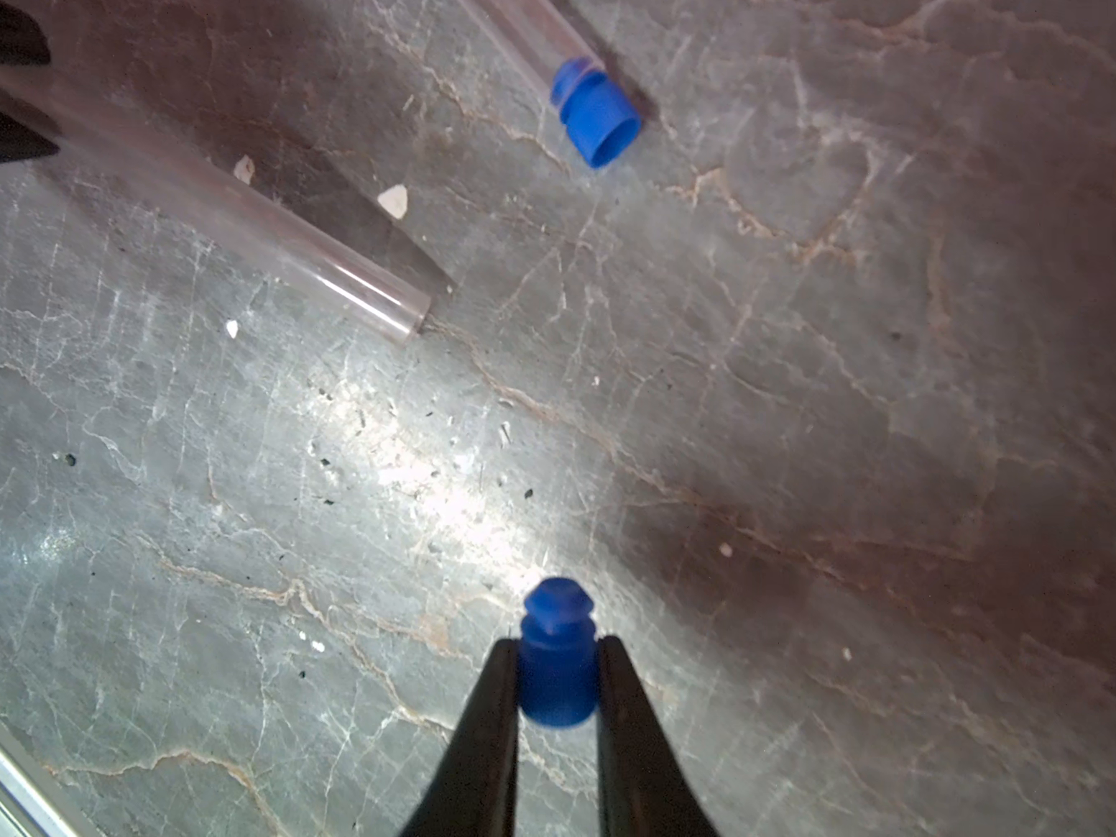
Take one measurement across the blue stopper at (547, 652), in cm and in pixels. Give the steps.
Actual size ≈ 1.4 cm
Opposite edges: (519, 652), (596, 652)
Size in pixels = 596 - 519 = 77 px
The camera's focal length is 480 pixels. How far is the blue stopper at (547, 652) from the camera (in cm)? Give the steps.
Depth = focal length * actual size / size in pixels = 480 * 1.4 / 77 = 8.7 cm
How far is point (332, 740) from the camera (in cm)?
15.5
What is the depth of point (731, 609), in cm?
12.9
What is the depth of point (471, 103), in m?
0.130
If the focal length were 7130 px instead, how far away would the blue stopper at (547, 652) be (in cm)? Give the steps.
Depth = focal length * actual size / size in pixels = 7130 * 1.4 / 77 = 129.6 cm
